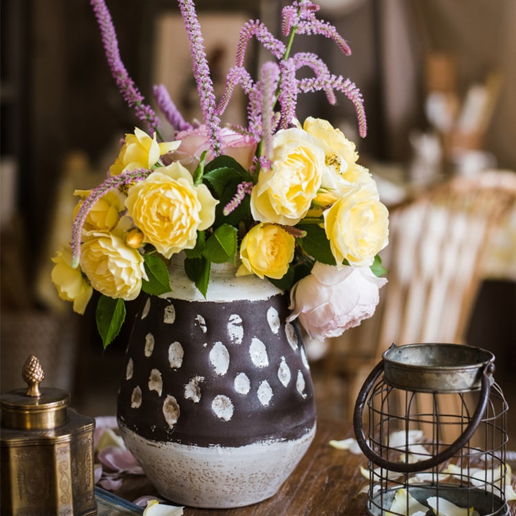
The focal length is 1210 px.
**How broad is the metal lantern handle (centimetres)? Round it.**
12

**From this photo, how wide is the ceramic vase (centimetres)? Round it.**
19

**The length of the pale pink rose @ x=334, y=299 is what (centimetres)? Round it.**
11

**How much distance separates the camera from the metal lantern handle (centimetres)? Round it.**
110

